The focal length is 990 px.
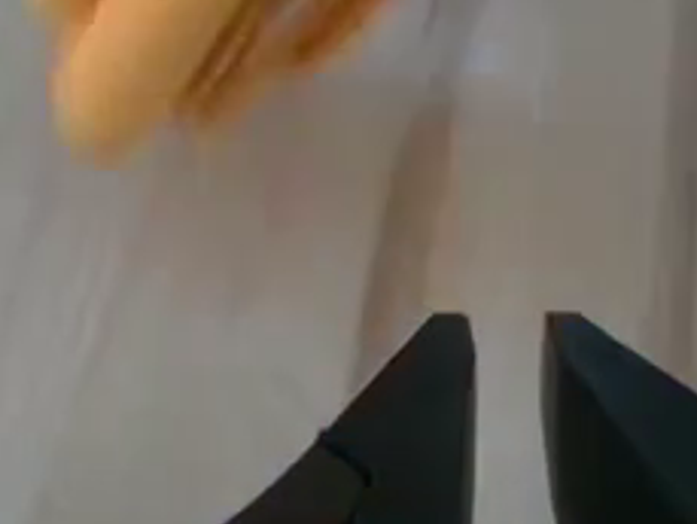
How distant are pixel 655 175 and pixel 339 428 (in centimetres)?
10.9

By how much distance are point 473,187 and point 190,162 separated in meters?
0.06

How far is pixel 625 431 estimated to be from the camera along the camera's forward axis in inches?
2.99

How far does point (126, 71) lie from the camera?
0.378ft

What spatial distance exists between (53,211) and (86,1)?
0.08m

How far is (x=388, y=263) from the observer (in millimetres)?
172

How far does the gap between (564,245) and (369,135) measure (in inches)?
1.67

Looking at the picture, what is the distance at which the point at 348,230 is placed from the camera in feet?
0.58

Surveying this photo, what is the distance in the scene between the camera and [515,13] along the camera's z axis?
18.8cm

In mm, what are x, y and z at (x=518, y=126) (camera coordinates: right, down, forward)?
(31, -25, 178)

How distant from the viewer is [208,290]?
0.18m

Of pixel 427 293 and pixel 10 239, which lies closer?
pixel 427 293

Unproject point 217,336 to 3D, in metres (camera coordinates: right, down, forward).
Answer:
(-0.022, 0.013, 0.174)

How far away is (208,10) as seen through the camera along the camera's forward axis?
0.383ft

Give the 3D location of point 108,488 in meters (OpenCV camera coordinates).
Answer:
(-0.039, 0.037, 0.167)

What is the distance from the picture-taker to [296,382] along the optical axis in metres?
0.17

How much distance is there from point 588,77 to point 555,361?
98mm

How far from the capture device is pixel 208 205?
0.18m

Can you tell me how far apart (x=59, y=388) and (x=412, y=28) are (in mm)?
94
